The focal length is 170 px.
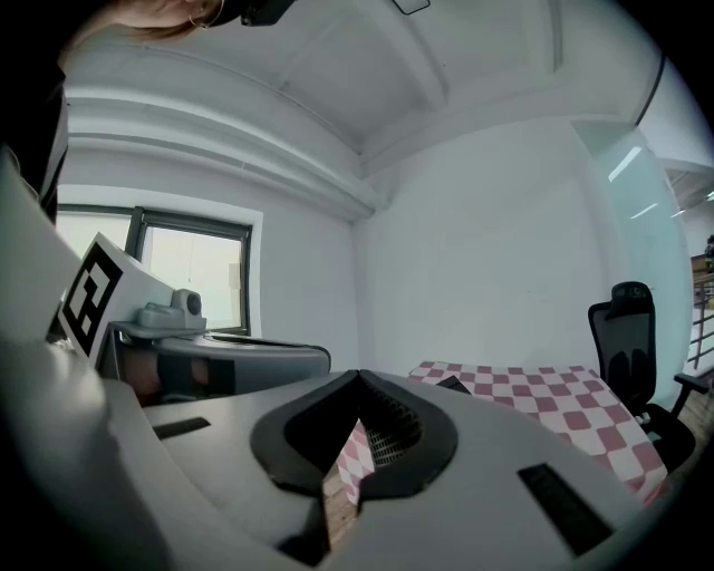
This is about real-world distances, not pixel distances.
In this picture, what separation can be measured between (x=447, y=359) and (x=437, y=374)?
2.293 ft

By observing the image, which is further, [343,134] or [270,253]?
[343,134]

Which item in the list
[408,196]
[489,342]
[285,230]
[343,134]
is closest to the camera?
[489,342]

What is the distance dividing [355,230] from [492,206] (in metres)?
1.364

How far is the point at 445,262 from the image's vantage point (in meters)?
1.252

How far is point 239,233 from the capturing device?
1212mm

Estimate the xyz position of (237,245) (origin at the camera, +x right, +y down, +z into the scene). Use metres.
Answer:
(-1.037, -0.347, 1.238)

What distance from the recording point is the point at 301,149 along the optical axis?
0.881m

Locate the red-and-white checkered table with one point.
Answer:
[536,403]

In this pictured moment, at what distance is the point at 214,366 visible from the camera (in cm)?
6.3

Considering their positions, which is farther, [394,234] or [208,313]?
[394,234]

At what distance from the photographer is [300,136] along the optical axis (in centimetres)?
138.0

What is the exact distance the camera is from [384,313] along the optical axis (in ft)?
5.290

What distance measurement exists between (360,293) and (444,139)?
1.776m

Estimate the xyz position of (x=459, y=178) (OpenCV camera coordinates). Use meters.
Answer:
(0.836, -0.899, 1.148)

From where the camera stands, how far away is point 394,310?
1545 millimetres

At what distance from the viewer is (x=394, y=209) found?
1.555 m

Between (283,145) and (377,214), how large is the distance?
3.600 feet
